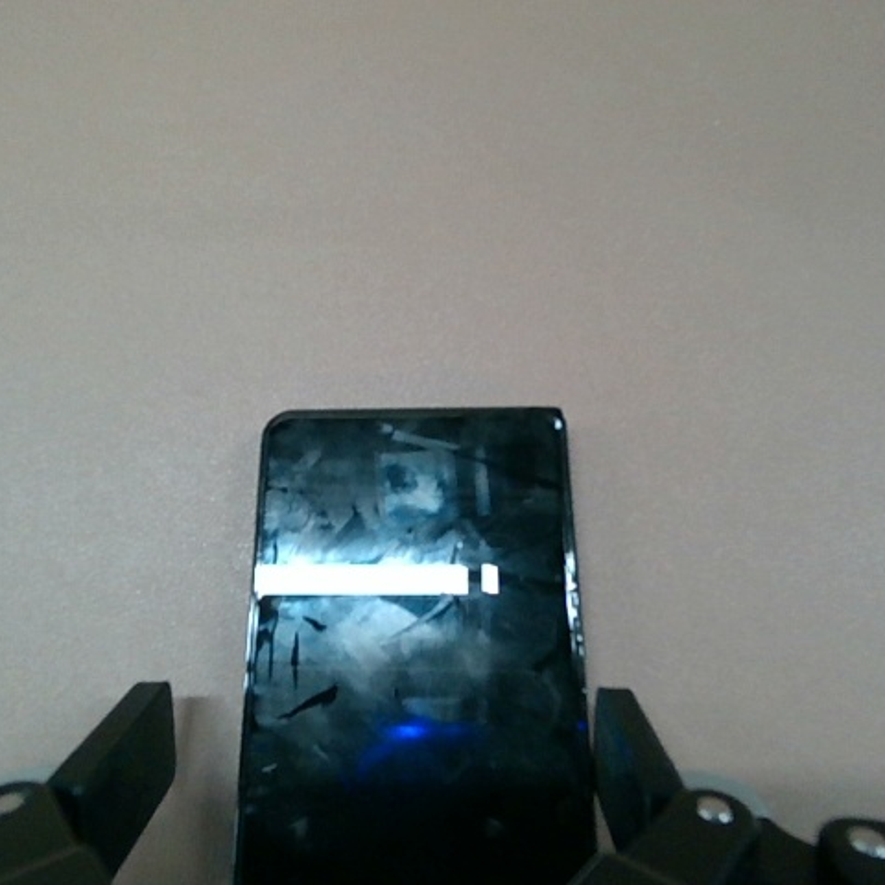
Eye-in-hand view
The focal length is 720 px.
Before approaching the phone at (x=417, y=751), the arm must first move 0.3 inches right and 0.1 inches down.
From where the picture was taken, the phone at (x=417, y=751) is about 5.8 inches away.
